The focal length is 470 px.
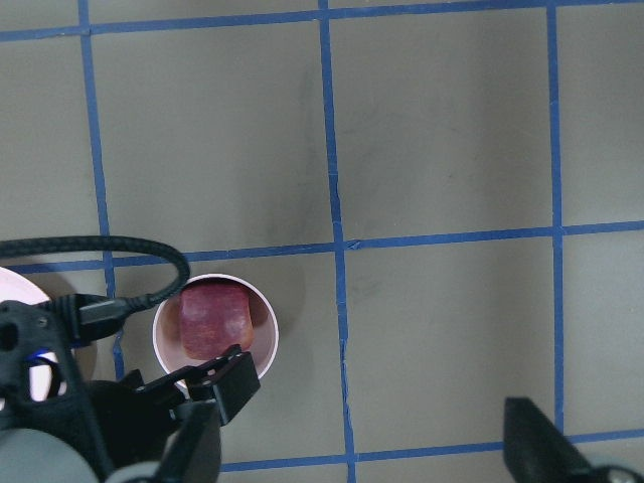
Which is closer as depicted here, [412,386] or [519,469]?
[519,469]

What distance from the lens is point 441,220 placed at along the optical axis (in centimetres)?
49.0

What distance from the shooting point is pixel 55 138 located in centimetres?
47.2

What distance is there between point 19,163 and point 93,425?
1.187 ft

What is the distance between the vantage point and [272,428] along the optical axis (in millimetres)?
510

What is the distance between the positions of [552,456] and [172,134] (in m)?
0.448

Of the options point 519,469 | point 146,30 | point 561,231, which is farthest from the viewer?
point 561,231

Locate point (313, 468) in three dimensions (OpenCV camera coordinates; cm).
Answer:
(-1.1, 24.9, 51.6)

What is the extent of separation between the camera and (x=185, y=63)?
468mm

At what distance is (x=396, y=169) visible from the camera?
0.484 meters

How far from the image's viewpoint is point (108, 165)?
0.476 meters

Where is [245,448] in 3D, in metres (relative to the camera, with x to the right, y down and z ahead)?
(-0.086, 0.225, 0.512)

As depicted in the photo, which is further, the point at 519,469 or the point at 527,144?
the point at 527,144

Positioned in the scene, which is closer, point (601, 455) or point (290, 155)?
point (290, 155)

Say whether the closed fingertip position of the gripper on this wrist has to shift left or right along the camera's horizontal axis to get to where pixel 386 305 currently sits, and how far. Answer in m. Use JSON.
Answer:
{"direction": "right", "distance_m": 0.056}

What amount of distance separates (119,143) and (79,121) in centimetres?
4.4

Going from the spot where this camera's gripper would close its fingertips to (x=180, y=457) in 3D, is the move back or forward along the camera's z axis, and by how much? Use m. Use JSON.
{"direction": "back", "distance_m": 0.047}

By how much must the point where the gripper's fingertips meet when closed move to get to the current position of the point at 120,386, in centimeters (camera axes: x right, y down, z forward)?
(-12.5, 2.2, 10.0)

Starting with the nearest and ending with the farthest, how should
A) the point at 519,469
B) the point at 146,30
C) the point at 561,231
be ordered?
the point at 519,469 < the point at 146,30 < the point at 561,231

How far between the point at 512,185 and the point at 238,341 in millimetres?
320

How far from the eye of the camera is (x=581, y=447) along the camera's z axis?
20.50 inches

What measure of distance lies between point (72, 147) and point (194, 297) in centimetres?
20.3

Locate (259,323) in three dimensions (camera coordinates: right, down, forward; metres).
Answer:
(-0.065, 0.081, 0.472)

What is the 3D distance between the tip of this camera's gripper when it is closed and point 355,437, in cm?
38.6

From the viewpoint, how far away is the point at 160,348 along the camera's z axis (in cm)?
45.0

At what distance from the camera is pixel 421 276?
19.49 inches

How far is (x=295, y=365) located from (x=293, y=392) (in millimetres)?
31
